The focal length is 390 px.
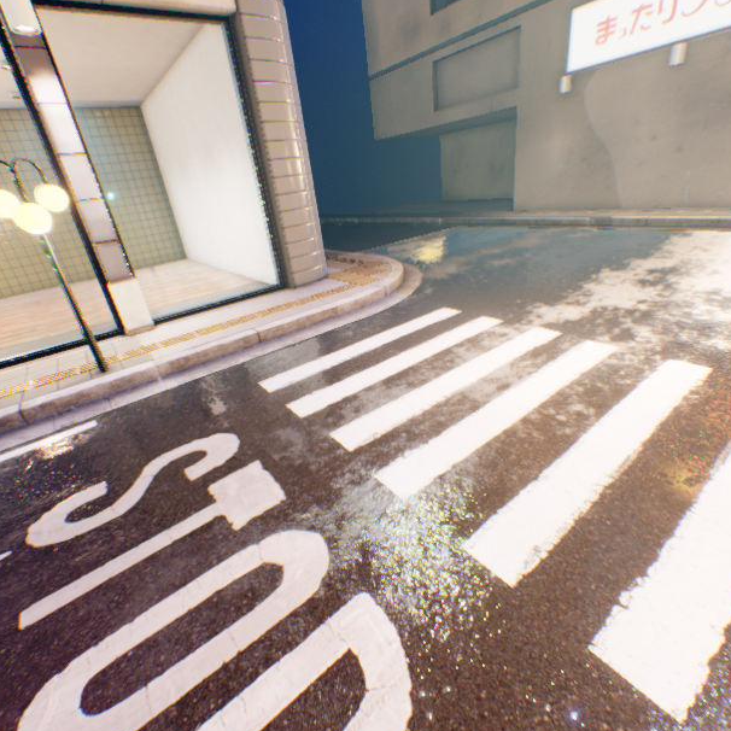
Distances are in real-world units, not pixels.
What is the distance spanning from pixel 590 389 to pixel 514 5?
1409cm

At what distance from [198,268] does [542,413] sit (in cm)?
1081

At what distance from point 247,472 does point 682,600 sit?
276cm

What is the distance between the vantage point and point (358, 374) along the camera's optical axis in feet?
14.5

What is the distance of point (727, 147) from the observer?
9.27m

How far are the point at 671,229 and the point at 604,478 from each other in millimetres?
9471

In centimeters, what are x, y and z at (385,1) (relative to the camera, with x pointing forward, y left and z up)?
(1519, -79, 1450)

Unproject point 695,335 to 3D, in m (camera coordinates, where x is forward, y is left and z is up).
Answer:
(4.27, -3.62, 0.33)

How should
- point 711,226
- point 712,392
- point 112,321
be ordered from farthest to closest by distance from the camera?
point 711,226, point 112,321, point 712,392

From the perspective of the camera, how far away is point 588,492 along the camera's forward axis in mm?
2523

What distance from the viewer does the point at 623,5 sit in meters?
9.64

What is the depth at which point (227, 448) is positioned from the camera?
343cm

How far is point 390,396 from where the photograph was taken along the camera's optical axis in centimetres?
390

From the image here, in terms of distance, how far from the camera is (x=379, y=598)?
206 centimetres

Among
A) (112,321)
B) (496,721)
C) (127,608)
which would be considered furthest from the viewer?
(112,321)

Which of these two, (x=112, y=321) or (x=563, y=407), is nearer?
(x=563, y=407)

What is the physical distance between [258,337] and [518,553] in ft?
14.3

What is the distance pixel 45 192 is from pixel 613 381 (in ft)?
20.5

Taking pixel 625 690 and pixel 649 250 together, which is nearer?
pixel 625 690

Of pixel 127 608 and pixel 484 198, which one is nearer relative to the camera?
pixel 127 608

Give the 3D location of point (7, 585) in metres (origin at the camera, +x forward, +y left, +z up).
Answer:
(2.40, 2.23, -1.37)

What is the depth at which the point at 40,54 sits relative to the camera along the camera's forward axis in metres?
4.62

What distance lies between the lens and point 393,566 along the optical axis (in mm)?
2217
